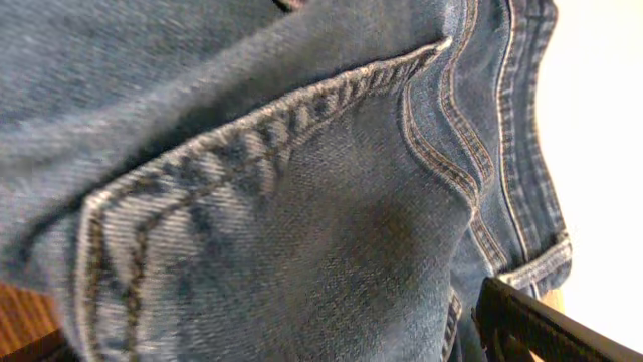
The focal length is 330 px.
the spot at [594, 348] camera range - 5.8 centimetres.
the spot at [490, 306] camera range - 8.8 centimetres.
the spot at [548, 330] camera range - 6.6 centimetres.
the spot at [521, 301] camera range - 7.7 centimetres.
